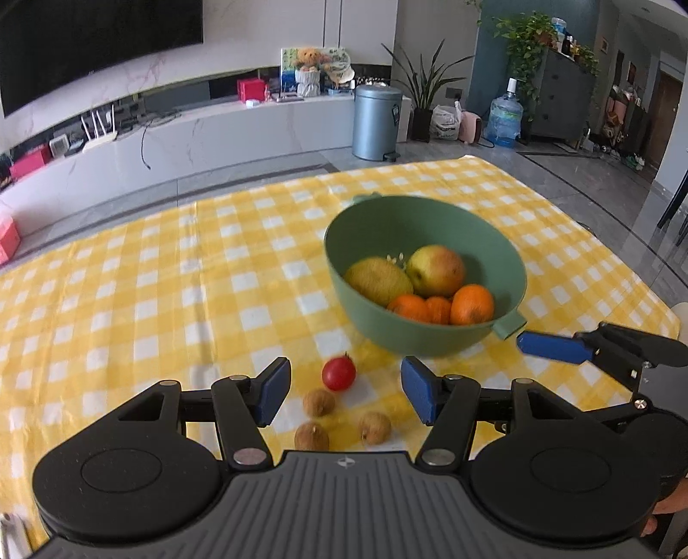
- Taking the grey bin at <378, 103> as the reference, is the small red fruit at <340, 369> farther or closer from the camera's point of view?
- closer
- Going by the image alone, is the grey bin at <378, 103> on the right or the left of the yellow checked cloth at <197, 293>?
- right
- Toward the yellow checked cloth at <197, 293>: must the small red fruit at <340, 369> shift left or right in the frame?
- left
